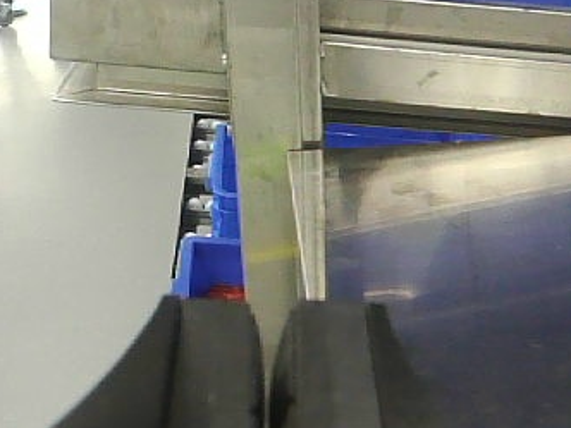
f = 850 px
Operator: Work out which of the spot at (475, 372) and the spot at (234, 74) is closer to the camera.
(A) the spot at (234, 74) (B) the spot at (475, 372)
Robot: B
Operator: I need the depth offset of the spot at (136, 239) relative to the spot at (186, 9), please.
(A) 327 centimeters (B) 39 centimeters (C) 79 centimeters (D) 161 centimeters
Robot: D
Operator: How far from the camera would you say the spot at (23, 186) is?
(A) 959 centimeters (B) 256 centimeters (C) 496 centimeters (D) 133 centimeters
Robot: B
